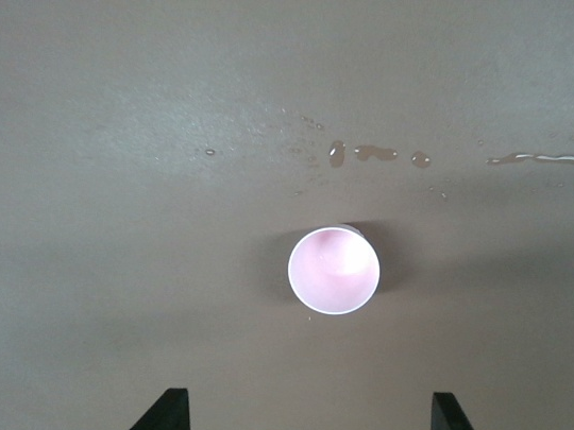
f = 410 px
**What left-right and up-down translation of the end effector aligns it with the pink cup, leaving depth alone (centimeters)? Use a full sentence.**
To center the pink cup on the tool axis, the gripper moves 0.8 centimetres right and 2.6 centimetres up.

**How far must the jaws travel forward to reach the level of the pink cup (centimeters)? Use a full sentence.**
Along where the gripper points, the separation between its tips and the pink cup is 27.2 centimetres.

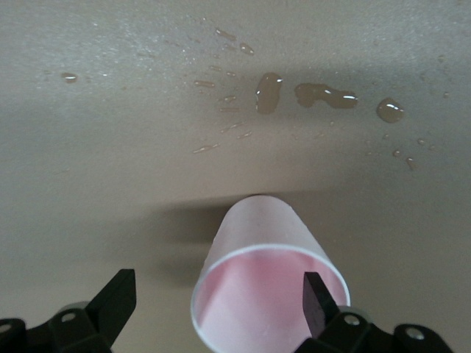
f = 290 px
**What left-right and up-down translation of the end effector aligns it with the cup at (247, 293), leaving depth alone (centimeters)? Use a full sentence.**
To center the cup on the tool axis, the gripper moves 1.7 centimetres right and 1.6 centimetres down.

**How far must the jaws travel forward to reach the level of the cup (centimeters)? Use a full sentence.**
Along where the gripper points, the separation between its tips and the cup is 2.4 centimetres.

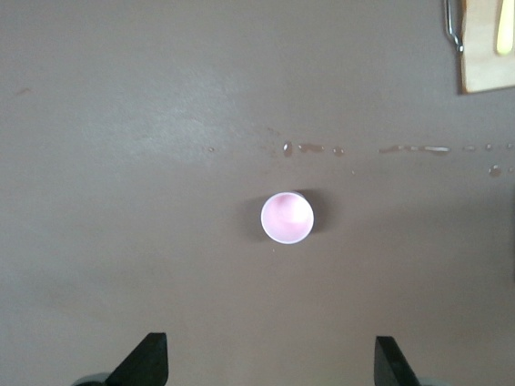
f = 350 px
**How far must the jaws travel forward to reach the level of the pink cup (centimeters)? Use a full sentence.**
Along where the gripper points, the separation between its tips and the pink cup is 44.2 centimetres.

